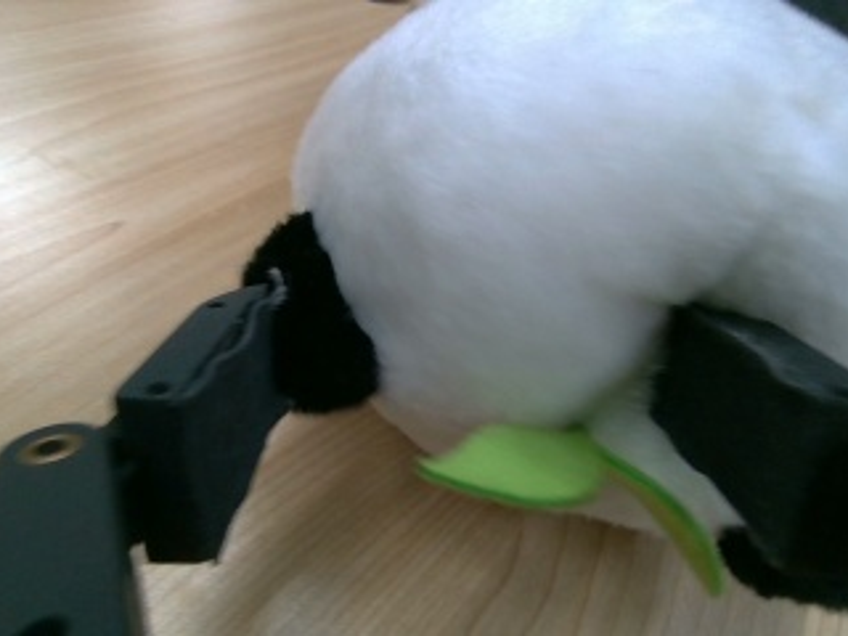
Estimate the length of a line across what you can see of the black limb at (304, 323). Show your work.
Real size ~ 3.2 cm
Edge pixels: (265, 240), (343, 405)
Size in pixels = sqrt((343 - 265)**2 + (405 - 240)**2) = 183 px
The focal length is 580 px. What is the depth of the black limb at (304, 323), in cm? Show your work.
Depth = focal length * real size / size in pixels = 580 * 3.2 / 183 = 10.1 cm
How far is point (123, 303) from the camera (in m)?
0.16
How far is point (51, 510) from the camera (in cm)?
5.5
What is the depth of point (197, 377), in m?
0.07
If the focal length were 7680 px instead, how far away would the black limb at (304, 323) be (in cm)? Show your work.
Depth = focal length * real size / size in pixels = 7680 * 3.2 / 183 = 134.3 cm
